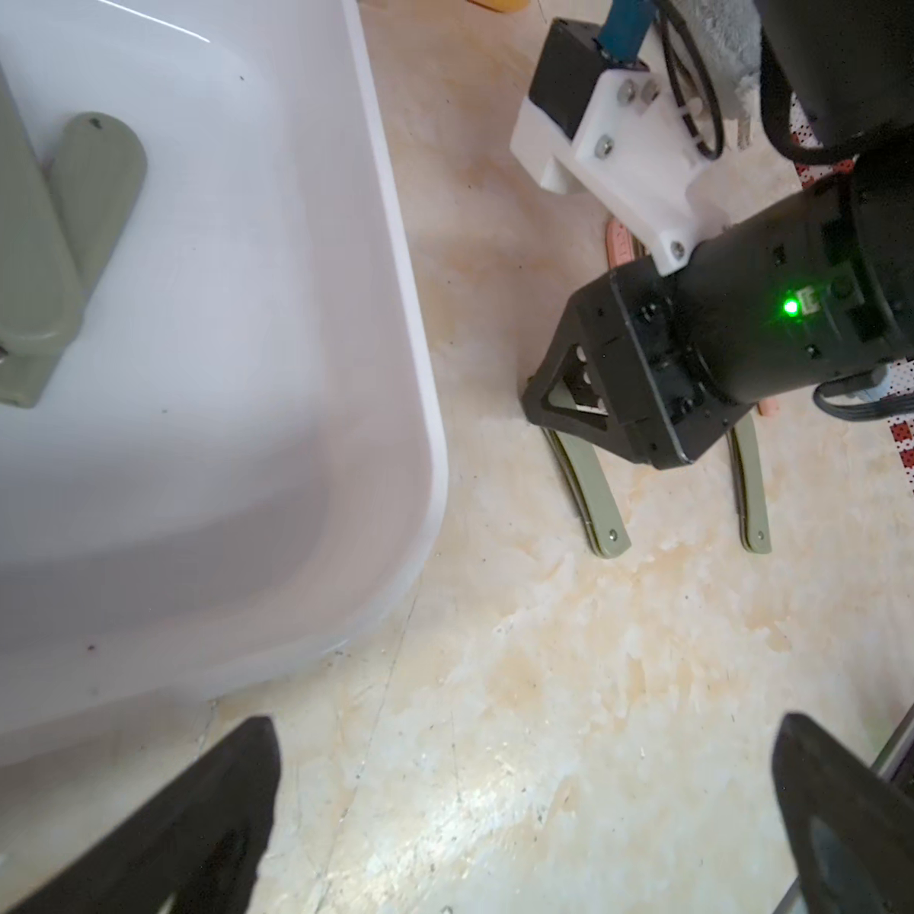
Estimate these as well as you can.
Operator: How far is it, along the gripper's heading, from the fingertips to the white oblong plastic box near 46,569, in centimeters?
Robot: The gripper's remaining advance to be level with the white oblong plastic box near 46,569 is 5.4 centimeters.
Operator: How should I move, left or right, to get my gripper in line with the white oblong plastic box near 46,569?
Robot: In this image, the white oblong plastic box near 46,569 sits on the gripper's left.
